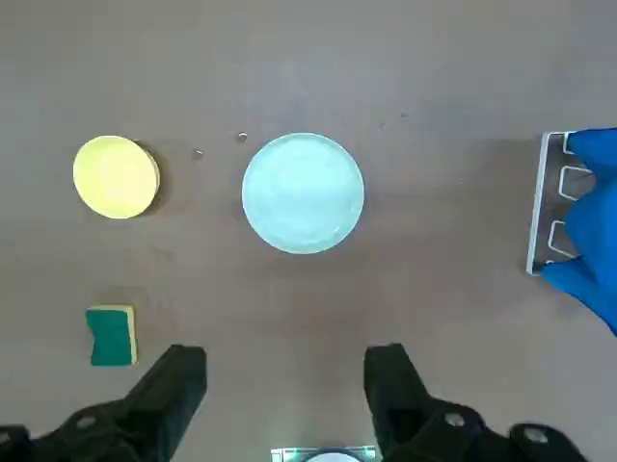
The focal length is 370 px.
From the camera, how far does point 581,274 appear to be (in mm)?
500

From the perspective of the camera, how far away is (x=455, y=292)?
0.62 meters

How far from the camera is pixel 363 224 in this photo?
0.59m

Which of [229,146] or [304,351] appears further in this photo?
[304,351]

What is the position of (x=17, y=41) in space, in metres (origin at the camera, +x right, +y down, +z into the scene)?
(-0.415, -0.274, 0.525)

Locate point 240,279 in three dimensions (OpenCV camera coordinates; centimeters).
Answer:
(-11.7, 7.4, 61.7)

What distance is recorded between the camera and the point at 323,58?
1.737 feet

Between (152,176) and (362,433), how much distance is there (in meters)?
0.59

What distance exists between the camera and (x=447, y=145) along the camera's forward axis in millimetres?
560

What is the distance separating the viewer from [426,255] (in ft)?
1.99

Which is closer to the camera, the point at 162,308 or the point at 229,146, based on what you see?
the point at 229,146

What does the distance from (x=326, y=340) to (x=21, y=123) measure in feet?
1.92

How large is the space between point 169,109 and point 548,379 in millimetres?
788

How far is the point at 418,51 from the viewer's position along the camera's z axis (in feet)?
1.73

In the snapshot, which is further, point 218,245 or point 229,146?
point 218,245

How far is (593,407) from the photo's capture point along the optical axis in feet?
2.24

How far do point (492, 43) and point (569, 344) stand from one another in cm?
51.8

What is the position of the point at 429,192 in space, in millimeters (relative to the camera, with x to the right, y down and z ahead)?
(183, -66, 579)

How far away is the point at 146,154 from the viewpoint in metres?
0.53

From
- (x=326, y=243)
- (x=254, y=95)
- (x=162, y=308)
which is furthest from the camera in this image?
(x=162, y=308)

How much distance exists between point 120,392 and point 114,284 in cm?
21.3

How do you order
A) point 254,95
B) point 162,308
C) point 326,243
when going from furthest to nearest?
point 162,308
point 326,243
point 254,95

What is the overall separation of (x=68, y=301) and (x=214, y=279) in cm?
25.6
